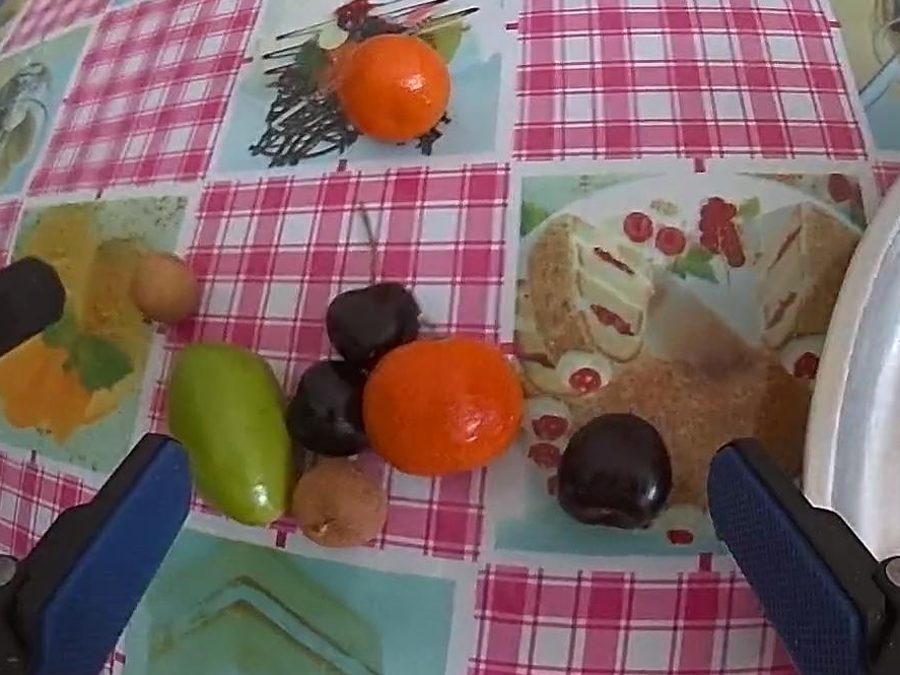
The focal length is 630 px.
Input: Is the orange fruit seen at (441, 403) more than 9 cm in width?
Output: No
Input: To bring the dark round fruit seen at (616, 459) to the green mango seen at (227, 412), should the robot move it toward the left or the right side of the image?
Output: Left
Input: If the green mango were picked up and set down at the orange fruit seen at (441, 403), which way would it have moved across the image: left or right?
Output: Right
